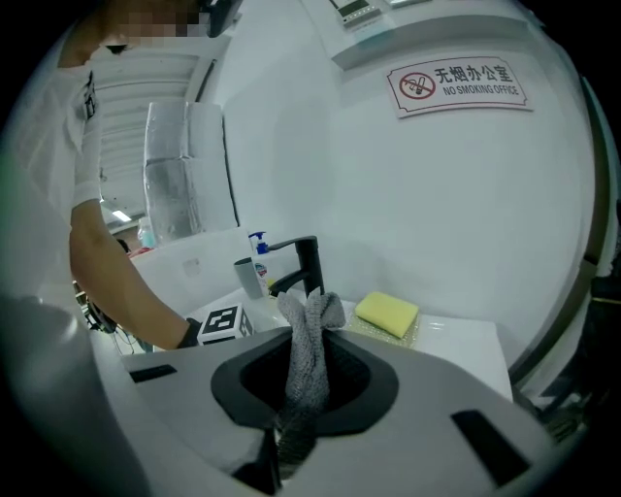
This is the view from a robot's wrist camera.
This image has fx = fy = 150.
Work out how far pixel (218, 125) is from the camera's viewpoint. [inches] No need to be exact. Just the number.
20
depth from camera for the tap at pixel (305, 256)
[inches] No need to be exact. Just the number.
11
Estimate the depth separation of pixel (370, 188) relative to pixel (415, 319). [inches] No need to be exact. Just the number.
2
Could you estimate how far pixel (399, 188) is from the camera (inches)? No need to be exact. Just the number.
9
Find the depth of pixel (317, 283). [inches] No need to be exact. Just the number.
11
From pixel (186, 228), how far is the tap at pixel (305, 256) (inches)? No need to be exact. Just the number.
22
